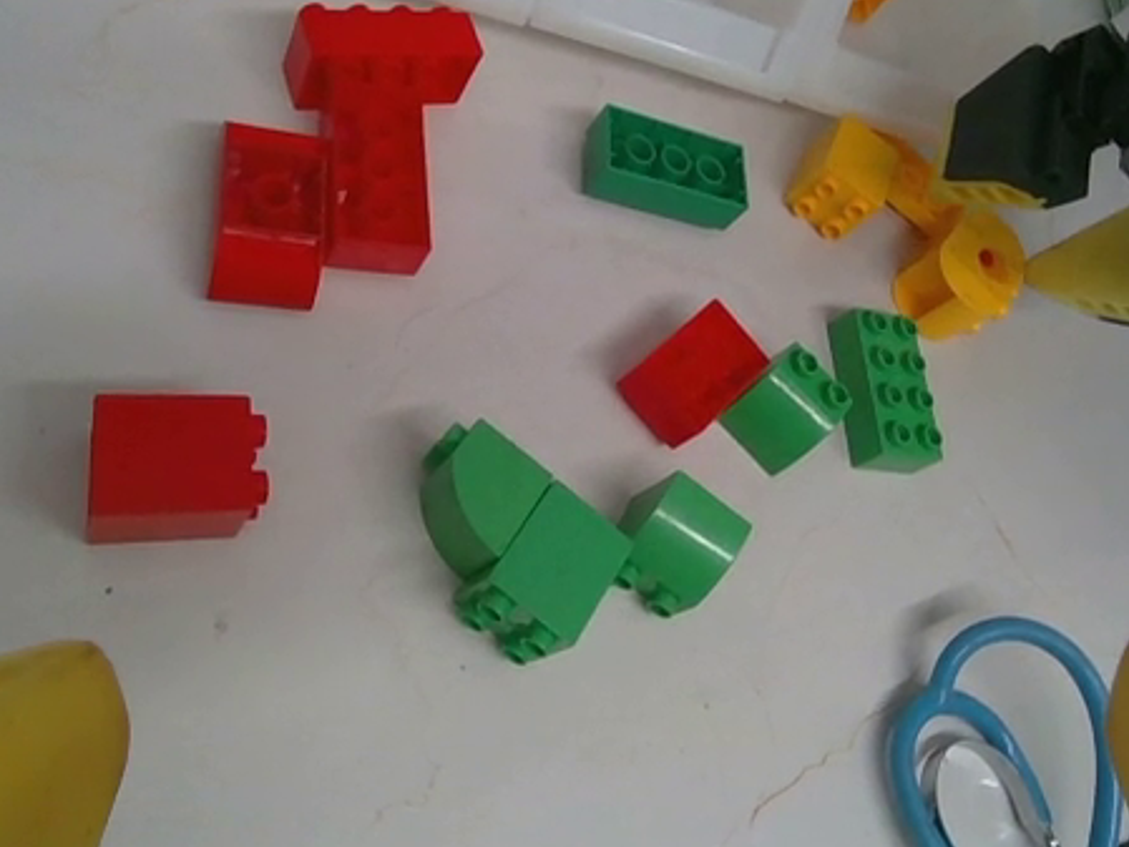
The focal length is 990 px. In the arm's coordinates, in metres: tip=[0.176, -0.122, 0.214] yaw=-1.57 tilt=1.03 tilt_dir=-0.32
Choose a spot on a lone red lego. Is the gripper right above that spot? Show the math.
Lone red lego: pixel (177, 466)
Going straight down, the gripper lands at: (255, 800)
Offset right in the picture ≈ -0.036 m
Offset up in the picture ≈ 0.075 m
Picture right, in the arm's axes = (cos(yaw), sin(yaw)) = (cos(-1.57), sin(-1.57)) = (0.001, -1.000)
Picture up, in the arm's axes = (-sin(yaw), cos(yaw)) = (1.000, 0.001)
Move = offset right × picture right + offset up × picture up = -0.036 × (0.001, -1.000) + 0.075 × (1.000, 0.001) = (0.075, 0.036) m
New position = tip + move = (0.176, -0.122) + (0.075, 0.036) = (0.251, -0.086) m
Length of the move = √(0.075² + 0.036²) = 0.083 m
Lined up (within 0.02 m)? 0.083 ≥ 0.02, so no
